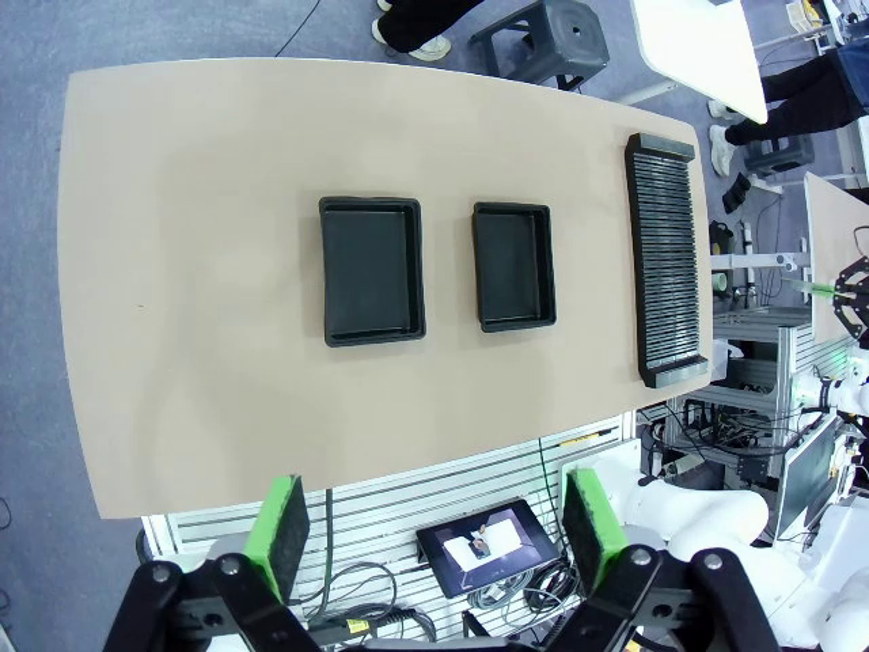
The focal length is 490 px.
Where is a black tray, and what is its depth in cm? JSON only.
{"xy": [372, 237], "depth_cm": 65.1}
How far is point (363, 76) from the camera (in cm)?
62.6
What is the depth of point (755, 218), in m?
2.644
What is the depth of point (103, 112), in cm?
47.9
